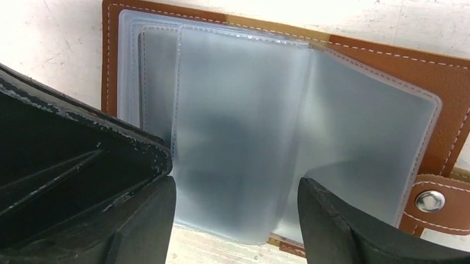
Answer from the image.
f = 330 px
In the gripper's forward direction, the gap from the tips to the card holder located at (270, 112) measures 1.5 cm.
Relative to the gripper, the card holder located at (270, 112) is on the right.
